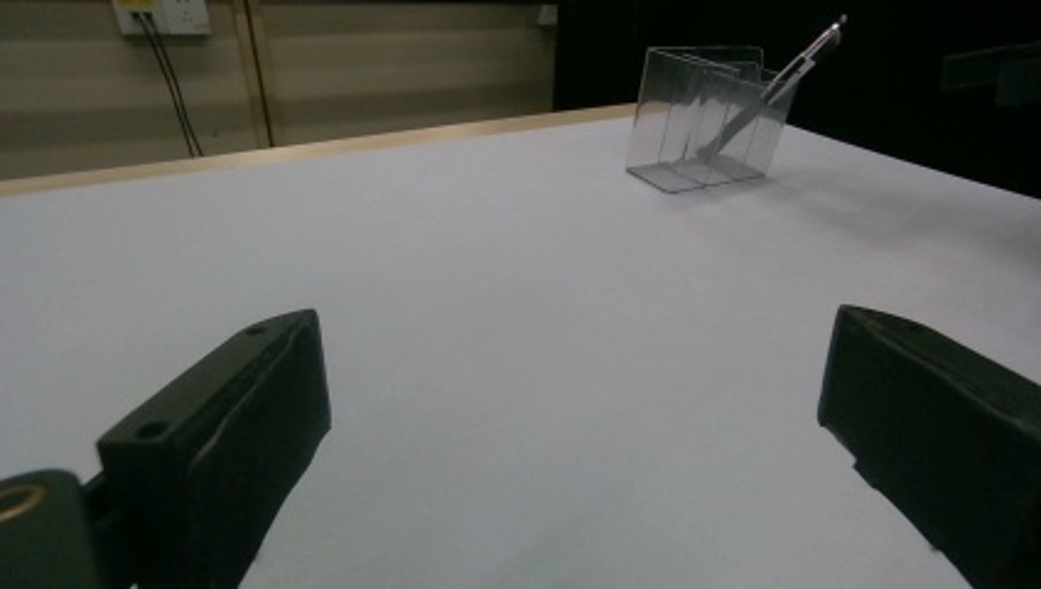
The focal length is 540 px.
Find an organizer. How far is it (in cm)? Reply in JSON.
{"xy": [705, 116], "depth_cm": 40.2}
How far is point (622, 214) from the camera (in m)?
0.392
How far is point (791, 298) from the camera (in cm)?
31.8
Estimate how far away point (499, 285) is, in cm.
30.1
